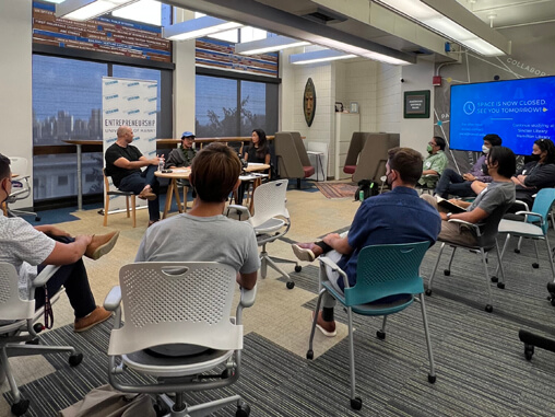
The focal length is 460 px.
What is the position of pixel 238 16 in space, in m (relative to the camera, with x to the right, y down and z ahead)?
(-0.41, -2.06, 4.96)

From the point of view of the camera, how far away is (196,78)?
831cm

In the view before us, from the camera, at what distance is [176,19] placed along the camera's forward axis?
300 inches

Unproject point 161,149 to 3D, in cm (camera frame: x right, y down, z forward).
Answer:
(-194, -99, 777)

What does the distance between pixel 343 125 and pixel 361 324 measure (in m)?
7.61

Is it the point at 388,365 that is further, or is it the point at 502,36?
the point at 502,36

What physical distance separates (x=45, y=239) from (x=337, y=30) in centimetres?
486

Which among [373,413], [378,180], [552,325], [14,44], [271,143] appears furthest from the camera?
[271,143]

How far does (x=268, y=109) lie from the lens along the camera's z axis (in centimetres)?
995

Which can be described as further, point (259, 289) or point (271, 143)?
point (271, 143)

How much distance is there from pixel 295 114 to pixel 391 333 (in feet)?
26.5

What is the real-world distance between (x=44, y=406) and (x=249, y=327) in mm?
1175

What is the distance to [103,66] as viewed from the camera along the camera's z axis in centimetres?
701

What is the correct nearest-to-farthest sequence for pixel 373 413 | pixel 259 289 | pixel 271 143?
pixel 373 413
pixel 259 289
pixel 271 143

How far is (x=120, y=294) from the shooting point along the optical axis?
5.73 ft

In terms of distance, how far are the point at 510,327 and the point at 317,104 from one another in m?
7.81

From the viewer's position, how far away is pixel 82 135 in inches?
273

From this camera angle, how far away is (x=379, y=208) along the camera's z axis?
2.20 metres

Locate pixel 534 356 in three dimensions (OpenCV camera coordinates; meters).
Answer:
(1.43, 0.82, 2.48)

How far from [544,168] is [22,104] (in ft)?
20.6

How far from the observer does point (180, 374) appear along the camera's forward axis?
1.54 m

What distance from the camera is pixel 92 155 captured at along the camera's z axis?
7121mm

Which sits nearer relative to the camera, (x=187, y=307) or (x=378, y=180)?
(x=187, y=307)
